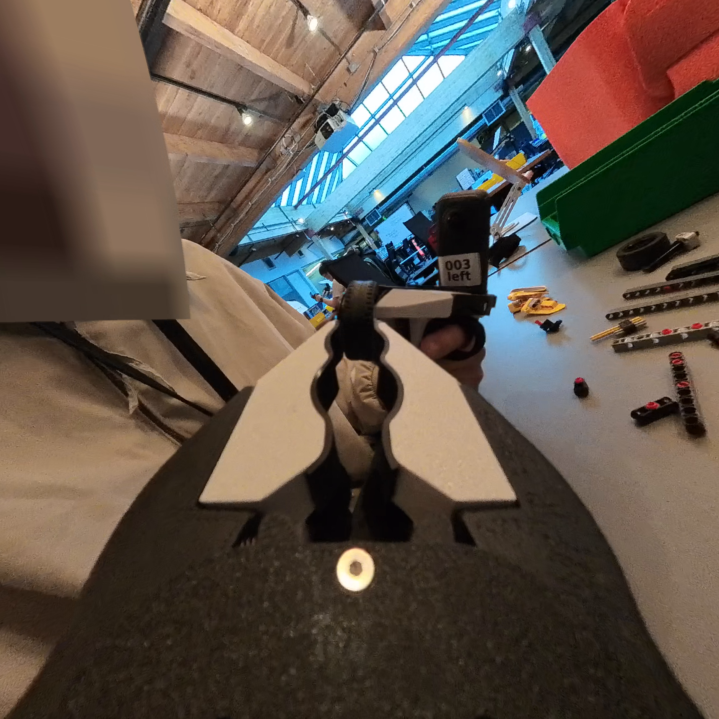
How far are the loose black tyre at pixel (x=644, y=250) and pixel (x=204, y=165) from each other? No need to be exact. -> 525 cm
Give me the range from the camera to the loose black tyre at pixel (x=644, y=250). No need to be exact. -> 33 cm
What is the distance between the camera and pixel (x=204, y=165)? No need to be exact. -> 422 cm
How much distance separates the camera from the green bin at pixel (x=638, y=192)? No need to be exact. -> 39 cm
Say whether pixel (x=107, y=502) is located less than 8.7 cm from the camera that shot this. (Y/N) -> N
the depth at pixel (x=232, y=434)? No need to be exact. -> 8 cm
